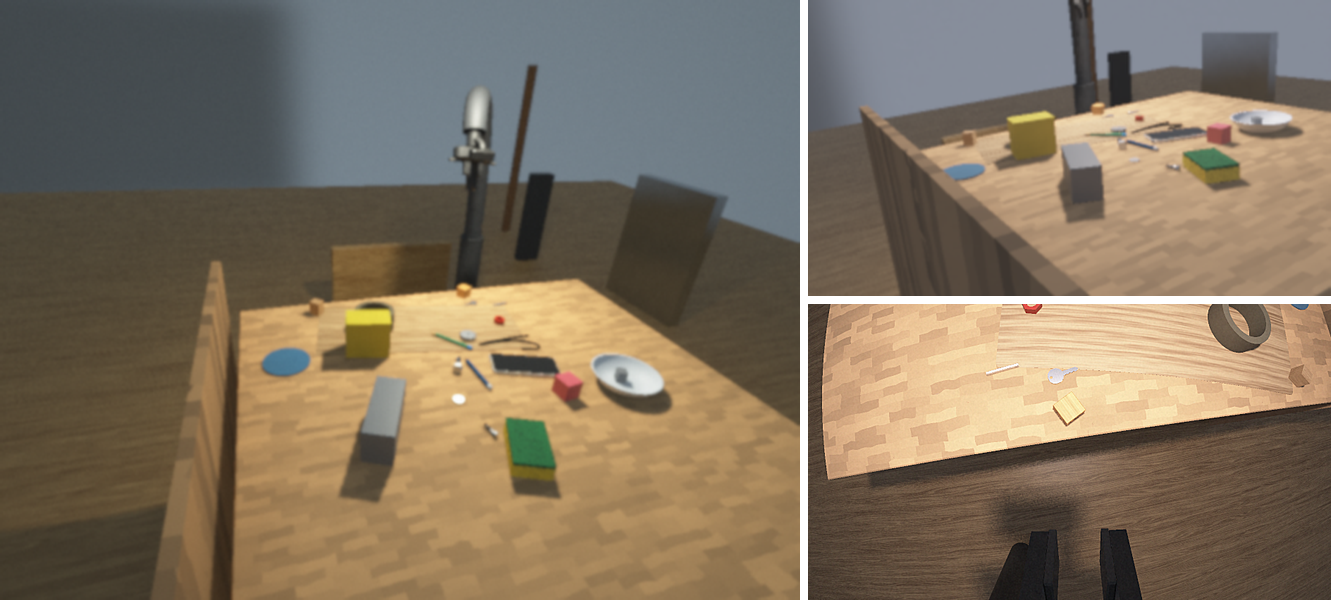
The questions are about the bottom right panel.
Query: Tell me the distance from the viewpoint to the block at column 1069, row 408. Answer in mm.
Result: 342 mm
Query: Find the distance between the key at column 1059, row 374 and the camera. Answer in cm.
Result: 36.7 cm
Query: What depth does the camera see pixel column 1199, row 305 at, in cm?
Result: 38.0 cm
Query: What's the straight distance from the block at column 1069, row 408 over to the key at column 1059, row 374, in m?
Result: 0.058 m
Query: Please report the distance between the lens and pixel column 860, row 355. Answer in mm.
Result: 354 mm
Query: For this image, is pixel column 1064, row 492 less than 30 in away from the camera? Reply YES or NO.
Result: NO
